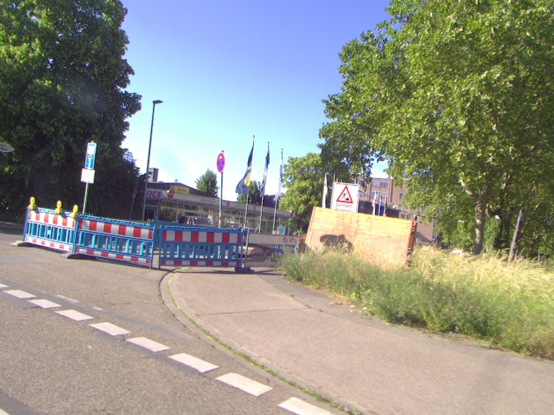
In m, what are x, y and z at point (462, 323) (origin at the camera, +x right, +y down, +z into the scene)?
(2.81, 1.69, 6.37)

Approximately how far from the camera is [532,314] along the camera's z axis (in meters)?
6.30

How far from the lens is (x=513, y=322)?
245 inches

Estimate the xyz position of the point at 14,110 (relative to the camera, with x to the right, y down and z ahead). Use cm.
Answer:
(-1132, -405, 1817)

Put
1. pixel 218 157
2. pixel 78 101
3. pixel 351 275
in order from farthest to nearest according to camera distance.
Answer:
pixel 78 101
pixel 218 157
pixel 351 275

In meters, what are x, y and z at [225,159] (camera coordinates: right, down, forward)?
(-1.45, -1.31, 12.00)

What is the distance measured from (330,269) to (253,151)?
23.8 metres

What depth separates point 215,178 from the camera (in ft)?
254

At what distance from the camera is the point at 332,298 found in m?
8.37

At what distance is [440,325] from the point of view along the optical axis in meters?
6.52

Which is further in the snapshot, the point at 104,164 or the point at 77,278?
the point at 104,164

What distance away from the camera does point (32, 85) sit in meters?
18.6

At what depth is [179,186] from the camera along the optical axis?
148 ft

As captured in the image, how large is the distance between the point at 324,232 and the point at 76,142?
45.5 ft

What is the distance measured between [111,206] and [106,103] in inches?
206

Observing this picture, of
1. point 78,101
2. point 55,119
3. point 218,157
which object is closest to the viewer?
point 218,157

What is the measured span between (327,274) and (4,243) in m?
9.13

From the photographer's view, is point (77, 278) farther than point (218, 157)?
No

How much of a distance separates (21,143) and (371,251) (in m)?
15.9

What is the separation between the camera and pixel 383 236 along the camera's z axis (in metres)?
12.2

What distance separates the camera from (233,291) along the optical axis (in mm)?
8300

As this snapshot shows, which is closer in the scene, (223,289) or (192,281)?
(223,289)

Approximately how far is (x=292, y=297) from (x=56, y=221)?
7133 millimetres
